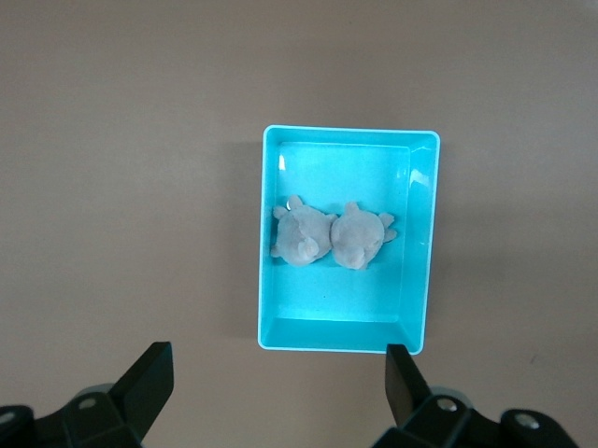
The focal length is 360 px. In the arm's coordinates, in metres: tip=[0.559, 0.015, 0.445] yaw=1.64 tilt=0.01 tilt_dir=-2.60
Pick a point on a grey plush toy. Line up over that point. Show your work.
Grey plush toy: at (360, 232)
Going straight down, the gripper lands at: (296, 251)
Gap right in the picture ≈ 0.094 m
Gap up in the picture ≈ 0.025 m
Picture right, in the arm's axes = (cos(yaw), sin(yaw)) = (cos(1.64), sin(1.64)) = (-0.069, 0.998)
Picture up, in the arm's axes = (-sin(yaw), cos(yaw)) = (-0.998, -0.069)
Move = gap right × picture right + gap up × picture up = 0.094 × (-0.069, 0.998) + 0.025 × (-0.998, -0.069) = (-0.031, 0.092) m
Goal = tip + move = (0.559, 0.015) + (-0.031, 0.092) = (0.528, 0.107) m
Distance to move = √((-0.031)² + 0.092²) = 0.097 m
Lined up to begin with (within 0.02 m)? 0.097 ≥ 0.02, so no
